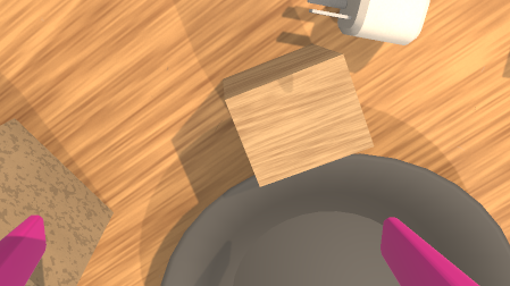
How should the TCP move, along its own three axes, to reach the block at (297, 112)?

Shift 3.5 cm right, 2.7 cm up and 4.7 cm forward.

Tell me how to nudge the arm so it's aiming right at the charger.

Slide 7.2 cm right and 6.8 cm up.

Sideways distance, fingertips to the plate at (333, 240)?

It comes to 7.1 cm right.

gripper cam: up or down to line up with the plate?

Move the hand down.

